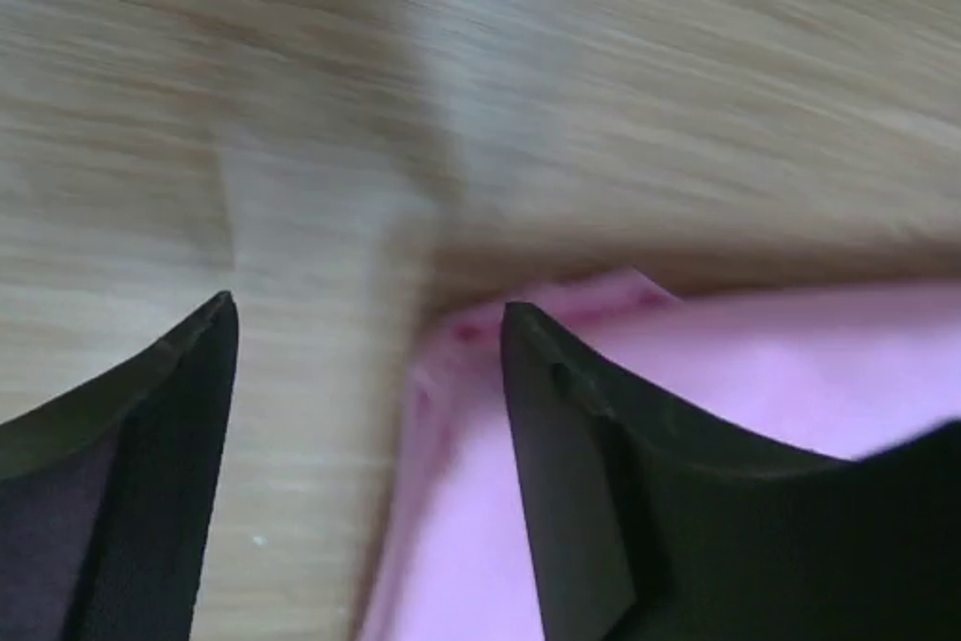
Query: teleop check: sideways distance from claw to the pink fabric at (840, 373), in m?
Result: Should be 0.119m to the right.
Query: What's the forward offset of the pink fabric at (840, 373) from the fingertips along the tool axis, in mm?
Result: 7mm along the approach axis.
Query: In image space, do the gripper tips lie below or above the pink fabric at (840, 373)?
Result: In the camera image, the gripper tips are above the pink fabric at (840, 373).
